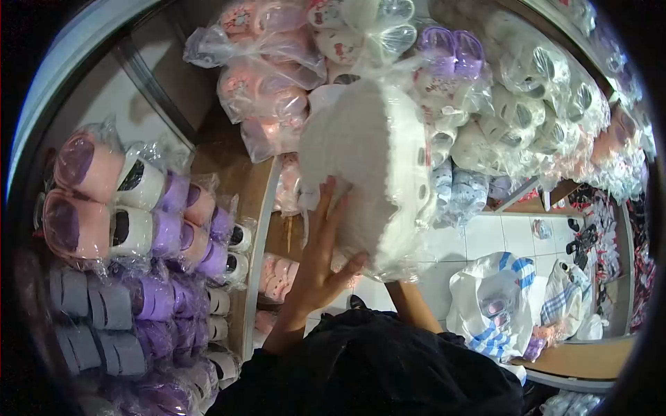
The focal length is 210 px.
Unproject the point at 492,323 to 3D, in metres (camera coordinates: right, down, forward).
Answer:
(0.755, 0.543, 0.707)

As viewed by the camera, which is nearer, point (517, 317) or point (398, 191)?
point (398, 191)

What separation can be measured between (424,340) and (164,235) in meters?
0.43

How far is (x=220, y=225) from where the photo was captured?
0.48m

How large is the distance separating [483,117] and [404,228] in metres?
0.55

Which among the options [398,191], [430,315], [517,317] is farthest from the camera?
[517,317]

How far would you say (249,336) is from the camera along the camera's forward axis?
0.54 meters

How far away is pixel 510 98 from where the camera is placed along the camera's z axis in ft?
1.13

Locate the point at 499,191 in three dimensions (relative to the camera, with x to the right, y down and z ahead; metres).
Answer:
(1.167, -0.139, 1.184)

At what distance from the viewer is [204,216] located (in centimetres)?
41.7

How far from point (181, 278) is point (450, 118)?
764 millimetres

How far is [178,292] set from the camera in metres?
0.34

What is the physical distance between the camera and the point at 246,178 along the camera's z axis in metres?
0.69

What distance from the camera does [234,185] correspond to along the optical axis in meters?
0.68

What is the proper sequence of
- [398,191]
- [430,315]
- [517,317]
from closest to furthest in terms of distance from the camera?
[398,191] → [430,315] → [517,317]

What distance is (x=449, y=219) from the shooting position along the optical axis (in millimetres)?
1248

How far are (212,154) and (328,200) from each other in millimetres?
755

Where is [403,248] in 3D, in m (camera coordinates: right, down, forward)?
(0.075, 0.042, 0.222)

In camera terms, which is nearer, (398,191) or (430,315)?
(398,191)

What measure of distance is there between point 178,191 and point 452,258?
5.112 feet

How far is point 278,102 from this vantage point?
48.4 cm

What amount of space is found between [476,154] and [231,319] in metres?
0.92
